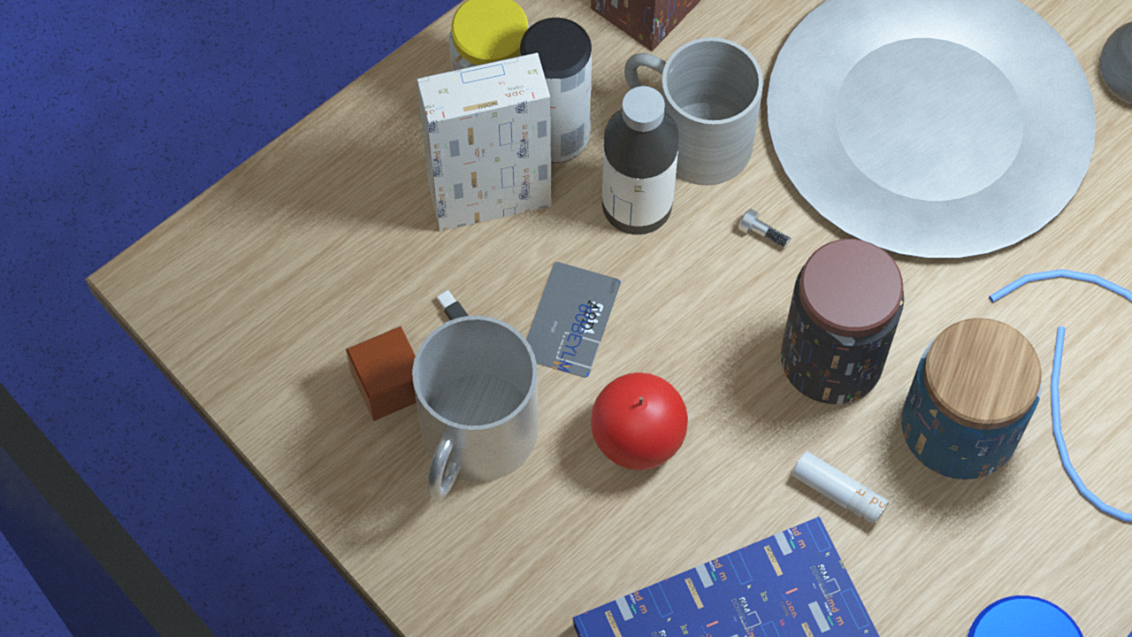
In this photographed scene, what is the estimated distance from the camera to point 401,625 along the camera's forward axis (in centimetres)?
157.7

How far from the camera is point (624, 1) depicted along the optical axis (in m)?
1.746

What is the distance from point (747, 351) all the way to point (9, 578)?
97.1 centimetres

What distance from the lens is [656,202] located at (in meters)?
1.667

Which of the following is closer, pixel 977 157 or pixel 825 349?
pixel 825 349

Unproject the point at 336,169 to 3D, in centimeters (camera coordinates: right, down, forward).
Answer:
(-18.0, -11.7, 173.4)

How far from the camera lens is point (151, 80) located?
2.534 metres

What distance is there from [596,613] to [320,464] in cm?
23.6

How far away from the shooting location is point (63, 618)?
2.105 meters

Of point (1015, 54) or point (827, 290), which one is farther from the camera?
point (1015, 54)

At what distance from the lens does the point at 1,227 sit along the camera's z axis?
245.4 centimetres

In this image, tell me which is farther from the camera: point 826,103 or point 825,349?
point 826,103

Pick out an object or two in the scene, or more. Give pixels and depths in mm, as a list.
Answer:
- card [572,318]: 1678 mm
- plate [931,121]: 1748 mm

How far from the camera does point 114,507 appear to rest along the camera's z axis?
2315 mm

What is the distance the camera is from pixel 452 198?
1667 millimetres

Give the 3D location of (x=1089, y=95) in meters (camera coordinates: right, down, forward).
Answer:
(0.413, -0.176, 1.746)

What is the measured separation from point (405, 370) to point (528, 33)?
0.866ft

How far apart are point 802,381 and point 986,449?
0.146m
